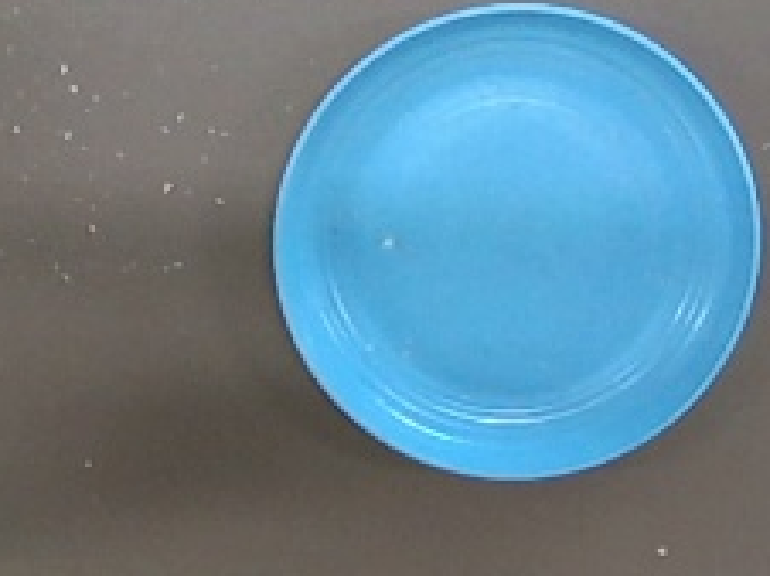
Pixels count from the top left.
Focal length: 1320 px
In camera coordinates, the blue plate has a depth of 55.5 cm.
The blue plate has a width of 19.8 cm.
